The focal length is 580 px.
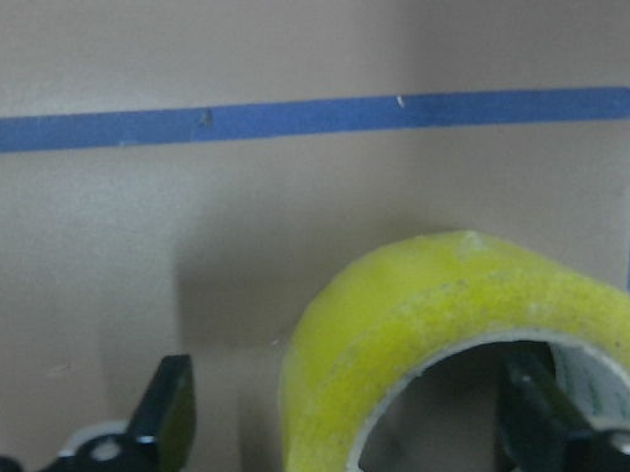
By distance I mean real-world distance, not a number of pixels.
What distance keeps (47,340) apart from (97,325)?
0.016 metres

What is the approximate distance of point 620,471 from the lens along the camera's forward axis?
0.097m

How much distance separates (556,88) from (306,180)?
7.9 centimetres

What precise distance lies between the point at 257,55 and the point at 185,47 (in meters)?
0.020

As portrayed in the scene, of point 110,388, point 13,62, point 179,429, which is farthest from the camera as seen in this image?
point 110,388

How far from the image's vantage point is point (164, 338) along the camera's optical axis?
0.589ft

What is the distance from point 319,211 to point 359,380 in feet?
0.190

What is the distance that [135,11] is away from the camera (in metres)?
0.159

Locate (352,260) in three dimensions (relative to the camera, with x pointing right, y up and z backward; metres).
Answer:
(0.012, -0.008, -0.181)

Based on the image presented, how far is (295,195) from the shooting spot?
0.572 feet

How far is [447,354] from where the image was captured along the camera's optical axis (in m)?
0.138

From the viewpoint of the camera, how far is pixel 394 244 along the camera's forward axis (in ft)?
0.585

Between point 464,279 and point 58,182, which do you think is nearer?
point 464,279

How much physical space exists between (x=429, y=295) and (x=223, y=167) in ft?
0.237

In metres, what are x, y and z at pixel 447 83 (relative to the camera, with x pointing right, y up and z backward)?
(0.039, 0.045, -0.171)

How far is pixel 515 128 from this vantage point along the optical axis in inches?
6.93

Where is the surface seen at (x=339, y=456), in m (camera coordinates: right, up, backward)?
(0.006, -0.053, -0.140)

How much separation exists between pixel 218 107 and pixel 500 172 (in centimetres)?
8.7

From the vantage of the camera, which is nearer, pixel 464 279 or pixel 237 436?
pixel 464 279

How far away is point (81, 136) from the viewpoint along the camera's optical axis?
0.165 meters

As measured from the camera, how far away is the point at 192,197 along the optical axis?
0.171 metres

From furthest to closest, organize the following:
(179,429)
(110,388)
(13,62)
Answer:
(110,388), (13,62), (179,429)
